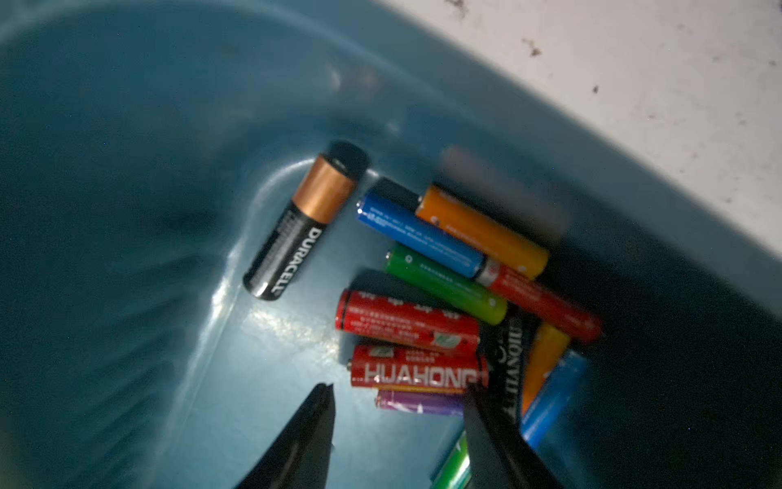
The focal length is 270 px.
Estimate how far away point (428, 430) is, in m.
0.11
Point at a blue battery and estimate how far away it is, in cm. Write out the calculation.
Pixel: (387, 216)
Edge pixels: (360, 202), (480, 268)
Apparent span = sqrt((480 - 360)^2 + (268 - 202)^2) = 137 px
Actual span: about 4.2 cm
Distance from the camera = focal length * actual span / apparent span = 270 * 4.2 / 137 = 8.3 cm
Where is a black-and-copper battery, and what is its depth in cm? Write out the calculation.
Pixel: (327, 186)
Edge pixels: (257, 297), (353, 145)
Apparent span = sqrt((353 - 257)^2 + (297 - 145)^2) = 180 px
Actual span: about 5.6 cm
Distance from the camera = focal length * actual span / apparent span = 270 * 5.6 / 180 = 8.4 cm
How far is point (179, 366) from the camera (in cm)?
10.7
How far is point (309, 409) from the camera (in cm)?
8.0
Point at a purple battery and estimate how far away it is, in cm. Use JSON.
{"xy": [419, 403], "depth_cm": 9.9}
